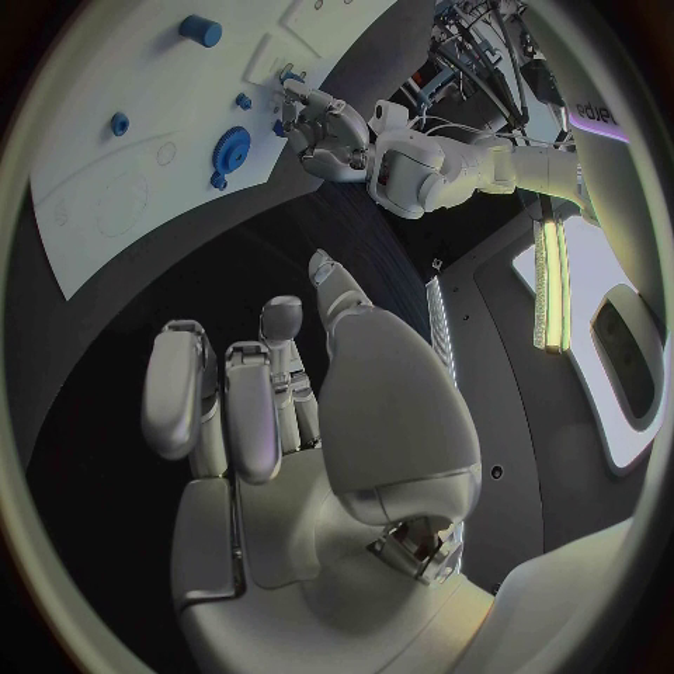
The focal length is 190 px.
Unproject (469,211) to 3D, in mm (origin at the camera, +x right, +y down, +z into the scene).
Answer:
(2114, -1547, 2203)

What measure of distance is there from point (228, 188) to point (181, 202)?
9.8 centimetres

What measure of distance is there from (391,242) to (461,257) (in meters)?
1.27

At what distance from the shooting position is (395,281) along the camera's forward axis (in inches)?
79.73

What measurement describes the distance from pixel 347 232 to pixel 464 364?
1.48 m

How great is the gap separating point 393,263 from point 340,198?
90.0cm

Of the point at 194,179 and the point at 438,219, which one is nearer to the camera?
the point at 194,179

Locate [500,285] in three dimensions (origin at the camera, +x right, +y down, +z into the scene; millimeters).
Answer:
(1924, -469, 1619)

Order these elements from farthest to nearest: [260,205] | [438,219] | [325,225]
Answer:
[438,219], [325,225], [260,205]

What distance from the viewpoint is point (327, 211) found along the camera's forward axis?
4.961ft

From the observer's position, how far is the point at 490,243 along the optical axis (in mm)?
2124

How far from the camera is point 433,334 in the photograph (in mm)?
2096

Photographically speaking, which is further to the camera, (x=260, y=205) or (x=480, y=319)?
(x=480, y=319)

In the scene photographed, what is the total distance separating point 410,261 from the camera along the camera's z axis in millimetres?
2778

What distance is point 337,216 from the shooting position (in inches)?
63.38

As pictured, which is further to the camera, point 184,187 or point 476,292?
point 476,292

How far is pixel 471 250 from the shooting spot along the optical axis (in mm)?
2432

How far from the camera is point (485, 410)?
113.4 cm

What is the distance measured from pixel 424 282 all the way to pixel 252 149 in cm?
319.9

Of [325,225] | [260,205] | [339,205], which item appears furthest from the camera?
[339,205]

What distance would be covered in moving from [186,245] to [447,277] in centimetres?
314.3

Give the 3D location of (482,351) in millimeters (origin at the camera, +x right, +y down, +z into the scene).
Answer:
(1395, 110, 1427)

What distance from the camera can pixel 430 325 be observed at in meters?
2.25
